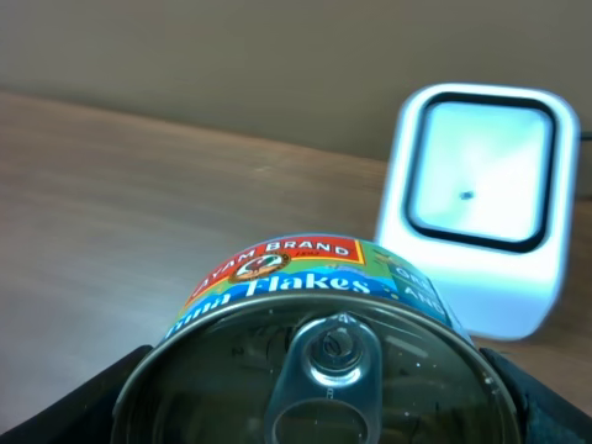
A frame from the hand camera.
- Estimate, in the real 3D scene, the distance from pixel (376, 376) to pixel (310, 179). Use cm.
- 26.1 cm.
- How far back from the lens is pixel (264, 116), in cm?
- 35.9 cm.
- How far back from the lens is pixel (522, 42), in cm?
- 22.1 cm.
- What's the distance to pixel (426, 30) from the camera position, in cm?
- 23.8 cm.
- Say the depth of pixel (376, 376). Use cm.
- 7.0 cm.
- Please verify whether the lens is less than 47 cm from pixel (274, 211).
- Yes.
